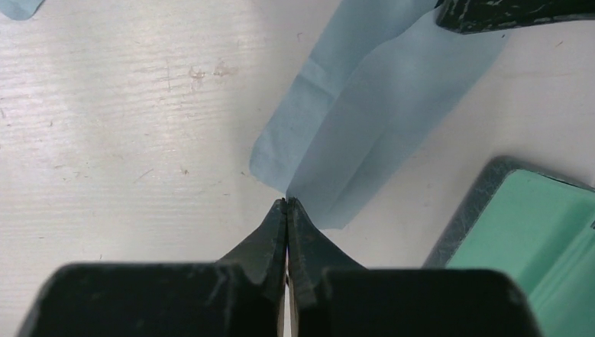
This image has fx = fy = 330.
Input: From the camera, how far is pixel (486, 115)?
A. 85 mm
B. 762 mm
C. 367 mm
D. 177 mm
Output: D
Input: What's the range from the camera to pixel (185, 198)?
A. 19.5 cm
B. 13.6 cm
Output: A
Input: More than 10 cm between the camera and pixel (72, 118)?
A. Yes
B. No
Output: A
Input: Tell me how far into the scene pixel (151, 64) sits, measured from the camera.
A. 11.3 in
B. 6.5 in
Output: B
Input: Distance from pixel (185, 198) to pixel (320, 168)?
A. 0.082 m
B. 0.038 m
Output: A
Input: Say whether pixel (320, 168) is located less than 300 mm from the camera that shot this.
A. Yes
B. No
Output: A
